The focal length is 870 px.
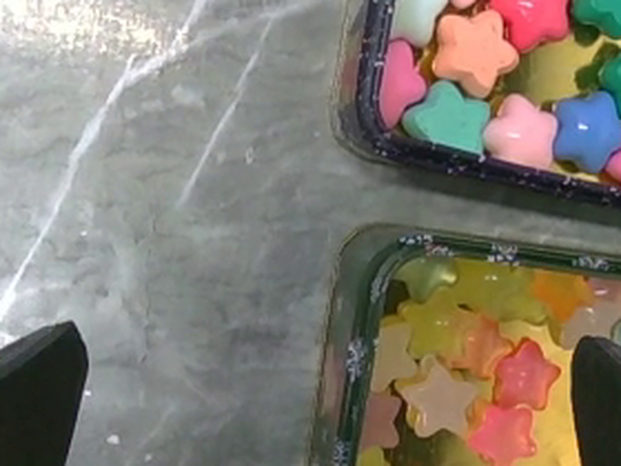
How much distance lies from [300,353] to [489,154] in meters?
0.079

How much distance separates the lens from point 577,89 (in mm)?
252

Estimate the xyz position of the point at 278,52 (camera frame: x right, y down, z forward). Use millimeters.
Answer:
(-9, -51, 246)

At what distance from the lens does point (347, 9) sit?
0.811 feet

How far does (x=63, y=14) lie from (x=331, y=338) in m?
0.114

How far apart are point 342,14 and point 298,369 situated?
0.103 metres

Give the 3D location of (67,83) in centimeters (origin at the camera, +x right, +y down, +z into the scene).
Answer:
(-6.5, -4.0, 23.9)

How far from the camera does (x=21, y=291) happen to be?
0.242 meters

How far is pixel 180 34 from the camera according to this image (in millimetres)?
242

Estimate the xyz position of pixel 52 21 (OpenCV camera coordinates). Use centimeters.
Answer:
(-6.9, -5.6, 23.6)

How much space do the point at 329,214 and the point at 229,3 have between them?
65 millimetres

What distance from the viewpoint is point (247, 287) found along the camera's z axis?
0.251 meters

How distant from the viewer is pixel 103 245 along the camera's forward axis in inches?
9.60

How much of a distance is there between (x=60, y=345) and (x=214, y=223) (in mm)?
108

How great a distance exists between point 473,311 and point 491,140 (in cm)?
5.0

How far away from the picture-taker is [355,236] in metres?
0.252

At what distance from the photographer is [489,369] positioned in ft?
0.834

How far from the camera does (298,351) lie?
0.255m
